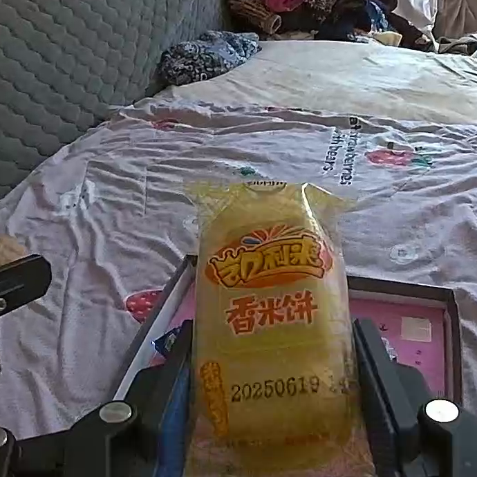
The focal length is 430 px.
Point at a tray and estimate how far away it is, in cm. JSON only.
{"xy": [430, 326], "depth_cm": 41.8}
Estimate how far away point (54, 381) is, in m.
0.37
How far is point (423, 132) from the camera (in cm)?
80.0
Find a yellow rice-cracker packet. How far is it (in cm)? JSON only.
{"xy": [274, 333], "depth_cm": 9.9}
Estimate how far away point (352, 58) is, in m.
1.33
